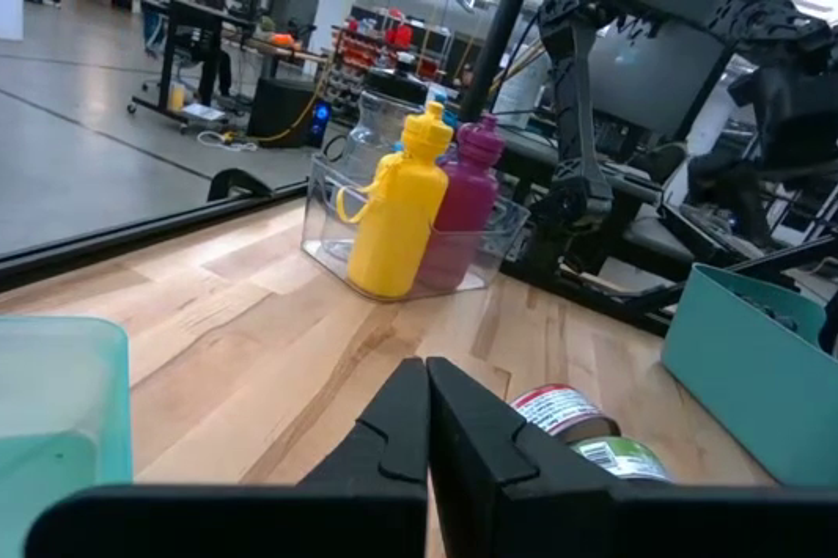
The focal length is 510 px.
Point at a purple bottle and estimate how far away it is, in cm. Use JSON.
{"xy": [472, 194], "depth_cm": 55.2}
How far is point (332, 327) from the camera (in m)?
0.444
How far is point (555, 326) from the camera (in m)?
0.610
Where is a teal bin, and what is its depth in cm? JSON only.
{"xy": [793, 403], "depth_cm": 42.6}
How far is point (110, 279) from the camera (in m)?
0.405
